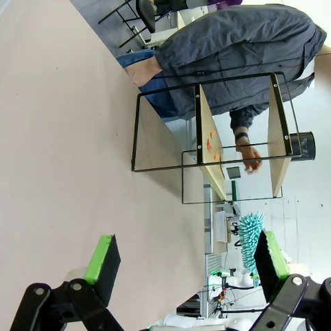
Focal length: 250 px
Operator: Quick check: how far is the spot at pixel <18, 234> from the shelf seen at <279, 131> in centimeters?
Robot: 50.5 cm
Operator: How much extra depth does the spot at pixel <89, 162> have over the spot at pixel <24, 304> in centimeters?
Robot: 32.7 cm
Operator: Any idea how far the spot at pixel <89, 162> is from the spot at pixel <24, 304> in centimeters?
Robot: 34.0 cm
Operator: Less than 40 cm from the camera: is that where the spot at pixel <18, 234> is?
Robot: yes
Operator: Camera-to-shelf seen at <279, 131> range in centimeters?
Robot: 49.3 cm
Operator: what's the real distance the spot at pixel <301, 221> to the spot at pixel <287, 160>
In centimeters, please.
Robot: 332.3 cm
Operator: Please determine how far apart the spot at pixel <98, 95> and the spot at pixel <298, 52> are. In centimeters, please.
Robot: 62.1 cm
Operator: From where this photo was taken, how far away is the spot at pixel <287, 160> in centimeters?
Robot: 51.0 cm
